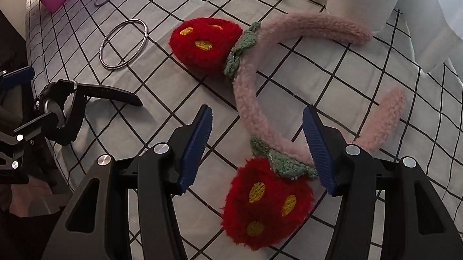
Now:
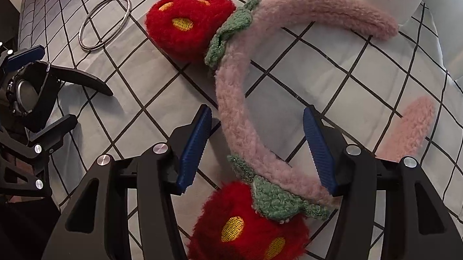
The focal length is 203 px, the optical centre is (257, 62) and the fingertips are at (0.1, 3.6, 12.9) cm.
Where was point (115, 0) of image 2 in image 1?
[130, 24]
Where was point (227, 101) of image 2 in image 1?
[245, 99]
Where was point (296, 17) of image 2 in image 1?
[288, 34]
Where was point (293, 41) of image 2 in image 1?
[287, 52]
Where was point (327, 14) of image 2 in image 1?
[313, 29]
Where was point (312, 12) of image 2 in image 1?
[301, 29]
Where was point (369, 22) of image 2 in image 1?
[347, 33]
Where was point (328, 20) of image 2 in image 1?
[314, 34]
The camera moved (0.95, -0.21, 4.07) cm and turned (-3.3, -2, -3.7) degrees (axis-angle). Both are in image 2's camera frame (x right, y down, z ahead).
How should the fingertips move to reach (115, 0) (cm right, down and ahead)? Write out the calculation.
Same point in image 1: (130, 24)
Lens distortion: too large to triangulate
Depth ≈ 17.2 cm
Right of the camera ≈ -15.3 cm
Down from the camera ≈ -6.7 cm
From the fingertips = (right, down, depth) - fingertips = (-15.3, -6.7, 17.2) - (0.1, 3.6, 12.9) = (-15.4, -10.3, 4.3) cm
Between the fingers? no
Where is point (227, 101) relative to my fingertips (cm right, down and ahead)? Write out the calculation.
Same point in image 1: (245, 99)
Lens distortion: small
Corrected for the turn = (245, 99) rotated by (3.3, 2, 3.7) degrees = (250, 86)
Parallax in x = 250 - 227 = 23 px
Pixels from centre = 250 - 257 = -7 px
Depth = (focal length * move right - pixels from centre * move ahead) / parallax = (203 * 0.95 - (-7) * 4.07) / 23 = (192.85 - (-28.49)) / 23 = 221.34 / 23 = 9.6 cm
Right of the camera = (x - centre x) * depth / focal length = (227 - 257) * 9.6 / 203 = -1.4 cm
Down from the camera = (y - centre y) * depth / focal length = (101 - 62) * 9.6 / 203 = 1.8 cm
From the fingertips = (right, down, depth) - fingertips = (-1.4, 1.8, 9.6) - (0.1, 3.6, 12.9) = (-1.5, -1.8, -3.3) cm
Between the fingers? no
